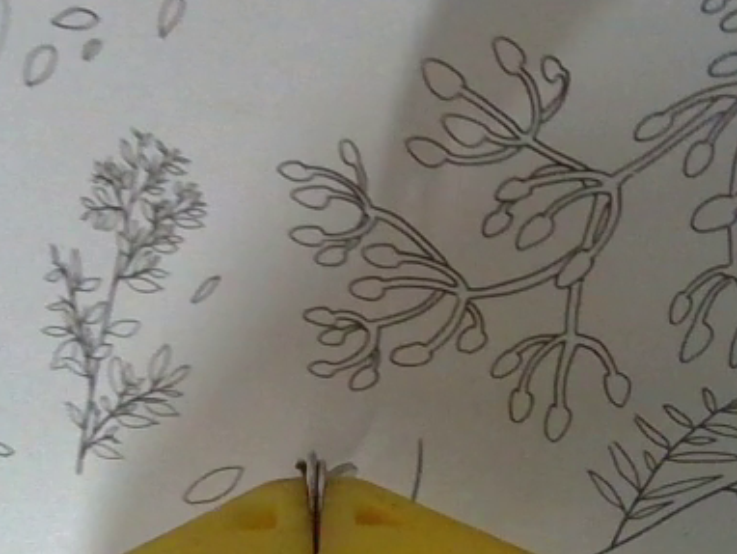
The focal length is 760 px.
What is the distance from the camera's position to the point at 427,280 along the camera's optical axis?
0.104 metres

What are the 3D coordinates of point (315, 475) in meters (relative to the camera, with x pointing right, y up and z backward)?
(-0.008, -0.030, -0.114)

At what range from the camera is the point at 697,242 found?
0.098 m

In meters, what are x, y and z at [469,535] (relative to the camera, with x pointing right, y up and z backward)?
(0.010, -0.026, -0.078)

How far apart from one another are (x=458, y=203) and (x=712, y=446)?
0.153 feet

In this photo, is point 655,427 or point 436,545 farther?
point 655,427

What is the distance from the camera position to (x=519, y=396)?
4.20 inches

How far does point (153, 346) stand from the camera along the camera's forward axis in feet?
0.369

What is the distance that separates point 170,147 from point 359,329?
3.7 centimetres

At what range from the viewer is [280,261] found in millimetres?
106

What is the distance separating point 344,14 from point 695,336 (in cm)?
6.2

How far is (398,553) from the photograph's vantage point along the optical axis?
2.91 inches

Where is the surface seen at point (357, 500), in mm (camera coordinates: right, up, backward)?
(-1, -25, -85)

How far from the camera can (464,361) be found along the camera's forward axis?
0.106 meters

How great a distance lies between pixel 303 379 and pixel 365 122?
38 mm

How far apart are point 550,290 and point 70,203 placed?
70mm

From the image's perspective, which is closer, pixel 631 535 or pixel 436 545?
pixel 436 545

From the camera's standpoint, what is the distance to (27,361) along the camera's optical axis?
116 millimetres

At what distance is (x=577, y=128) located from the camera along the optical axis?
3.80 inches

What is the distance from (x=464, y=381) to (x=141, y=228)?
0.051 m

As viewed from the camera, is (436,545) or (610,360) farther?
(610,360)
